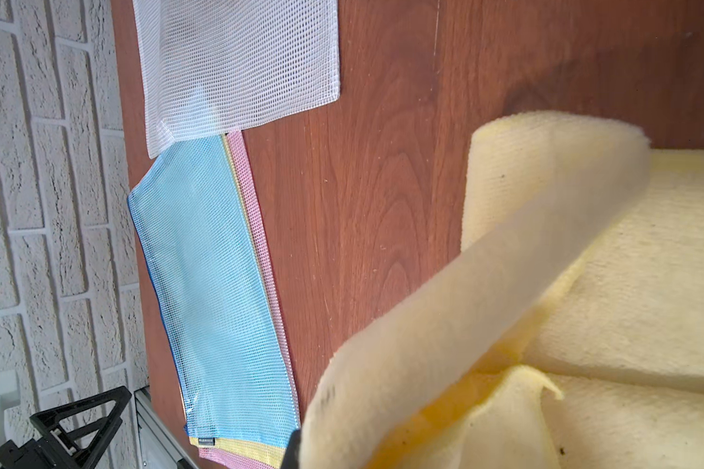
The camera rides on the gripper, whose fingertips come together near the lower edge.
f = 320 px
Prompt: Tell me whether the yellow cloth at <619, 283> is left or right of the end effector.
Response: right

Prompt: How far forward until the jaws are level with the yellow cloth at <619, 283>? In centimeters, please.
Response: 5.3

